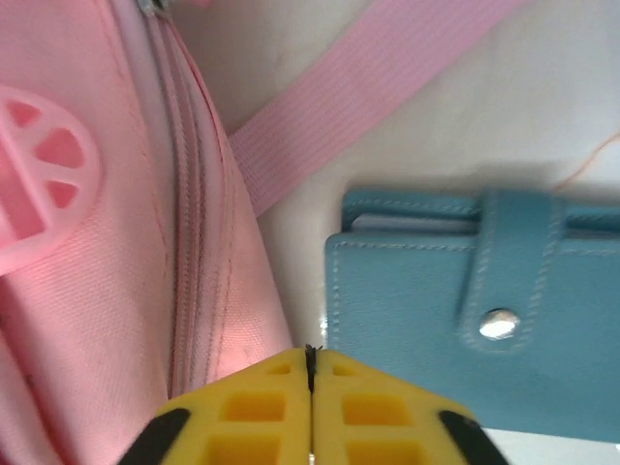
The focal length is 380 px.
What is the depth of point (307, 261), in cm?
13.6
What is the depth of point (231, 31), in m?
0.113
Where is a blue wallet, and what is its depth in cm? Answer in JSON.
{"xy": [465, 320], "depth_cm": 11.8}
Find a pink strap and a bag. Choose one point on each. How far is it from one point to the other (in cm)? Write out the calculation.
Pink strap: pixel (368, 87), depth ≈ 11.2 cm
Bag: pixel (97, 242), depth ≈ 7.9 cm
Difference across the image ≈ 7.6 cm
Depth difference = 11.2 − 7.9 = 3.3 cm
Distance = √(difference across the image² + depth difference²) = √(7.6² + 3.3²) = 8.3 cm
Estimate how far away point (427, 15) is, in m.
0.103
